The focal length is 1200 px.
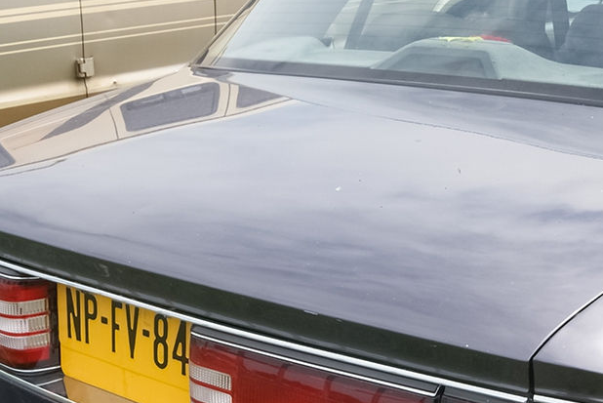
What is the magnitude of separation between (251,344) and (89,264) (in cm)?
34

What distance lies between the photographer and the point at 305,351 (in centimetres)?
157

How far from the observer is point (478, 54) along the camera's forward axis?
2.41 metres

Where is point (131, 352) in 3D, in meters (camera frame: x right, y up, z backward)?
(-0.25, -0.23, -1.83)

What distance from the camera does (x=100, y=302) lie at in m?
1.86

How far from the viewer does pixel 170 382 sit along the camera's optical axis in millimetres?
1772

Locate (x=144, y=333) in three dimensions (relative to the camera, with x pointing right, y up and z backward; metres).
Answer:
(-0.23, -0.19, -1.79)

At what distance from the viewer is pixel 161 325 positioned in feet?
5.78

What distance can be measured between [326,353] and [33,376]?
676mm

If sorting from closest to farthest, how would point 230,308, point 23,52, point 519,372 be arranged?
1. point 519,372
2. point 230,308
3. point 23,52

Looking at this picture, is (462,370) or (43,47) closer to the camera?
(462,370)

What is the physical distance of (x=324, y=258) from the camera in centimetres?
162

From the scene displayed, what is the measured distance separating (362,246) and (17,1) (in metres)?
3.67

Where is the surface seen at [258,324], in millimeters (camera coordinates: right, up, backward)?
(-57, -164, -1609)

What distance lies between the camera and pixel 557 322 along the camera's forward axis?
140 cm

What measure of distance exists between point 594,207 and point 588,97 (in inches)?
21.8

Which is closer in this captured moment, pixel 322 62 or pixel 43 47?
pixel 322 62

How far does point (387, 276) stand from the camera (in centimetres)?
155

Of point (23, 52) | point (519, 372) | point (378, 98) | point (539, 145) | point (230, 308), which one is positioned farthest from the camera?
point (23, 52)

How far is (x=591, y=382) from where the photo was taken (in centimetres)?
136

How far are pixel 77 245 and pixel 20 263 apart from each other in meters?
0.17

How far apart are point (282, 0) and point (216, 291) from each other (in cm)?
149
